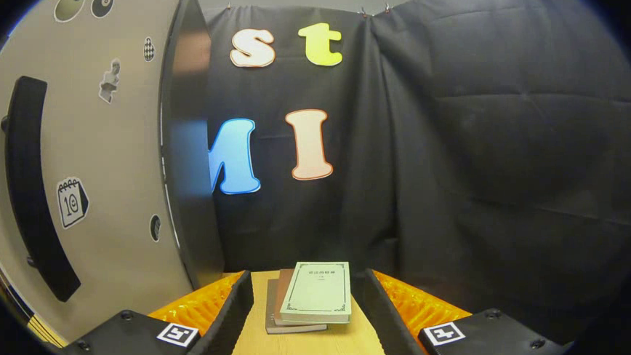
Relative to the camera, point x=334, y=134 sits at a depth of 888mm.
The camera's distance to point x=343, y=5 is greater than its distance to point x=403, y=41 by 165mm.
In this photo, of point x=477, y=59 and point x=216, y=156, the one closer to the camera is point x=477, y=59.
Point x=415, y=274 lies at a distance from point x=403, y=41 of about 1034mm.
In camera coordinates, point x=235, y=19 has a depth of 786mm.
